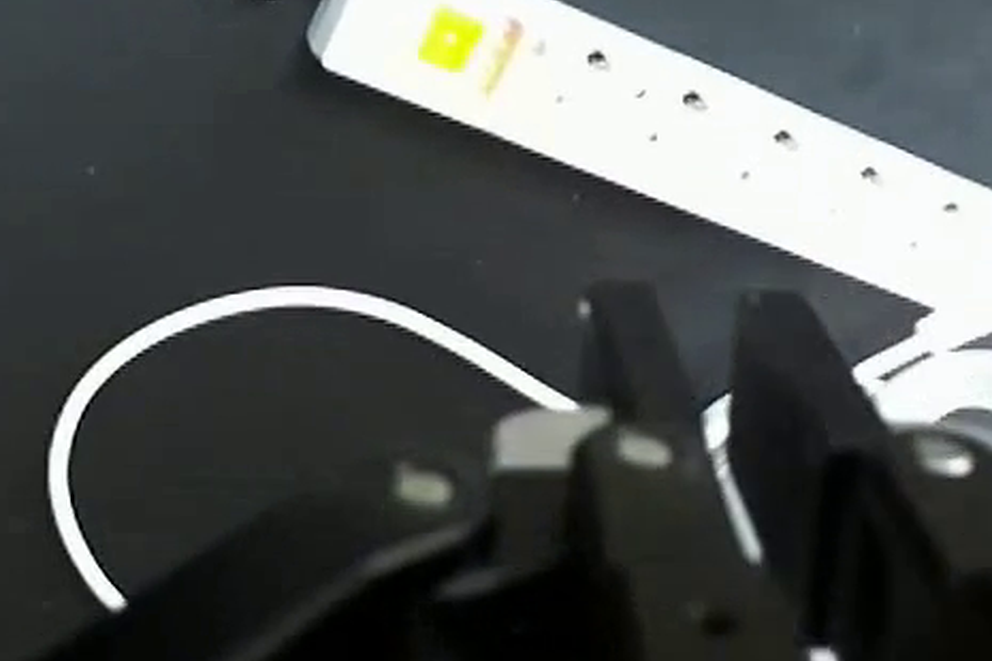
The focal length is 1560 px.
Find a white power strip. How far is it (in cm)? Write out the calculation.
Location: (432, 30)
Endpoints: (672, 205), (727, 73)
Size in the image = sqrt((727 - 672)^2 + (205 - 73)^2) = 143 px
Physical size ≈ 5.3 cm
Distance = focal length * physical size / size in the image = 1560 * 5.3 / 143 = 57.8 cm
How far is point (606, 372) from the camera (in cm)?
15.5
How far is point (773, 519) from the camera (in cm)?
15.6
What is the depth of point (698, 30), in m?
0.594
